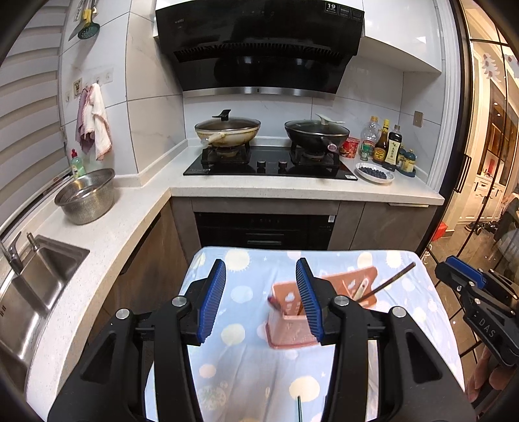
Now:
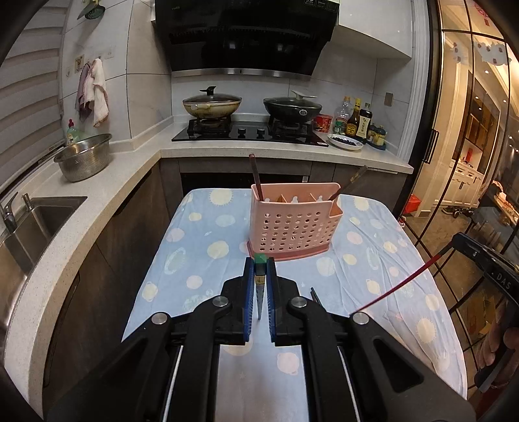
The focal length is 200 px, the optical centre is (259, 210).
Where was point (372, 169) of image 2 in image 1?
[403, 204]
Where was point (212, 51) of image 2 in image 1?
[226, 68]
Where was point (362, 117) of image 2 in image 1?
[391, 142]
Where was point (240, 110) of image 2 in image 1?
[259, 134]
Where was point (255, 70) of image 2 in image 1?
[274, 89]
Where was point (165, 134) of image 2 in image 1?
[178, 163]
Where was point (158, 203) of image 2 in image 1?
[170, 244]
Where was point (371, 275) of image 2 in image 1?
hidden
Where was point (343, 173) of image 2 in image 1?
[372, 211]
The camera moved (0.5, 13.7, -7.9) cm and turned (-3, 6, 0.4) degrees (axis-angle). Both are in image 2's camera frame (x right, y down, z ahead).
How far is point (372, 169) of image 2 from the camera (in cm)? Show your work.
Match in image 1: (403, 204)
Lens distortion: too large to triangulate
Depth by eye: about 88.2 cm
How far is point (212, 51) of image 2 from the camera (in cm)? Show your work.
Match in image 1: (226, 68)
Lens distortion: too large to triangulate
Depth by eye: about 85.4 cm
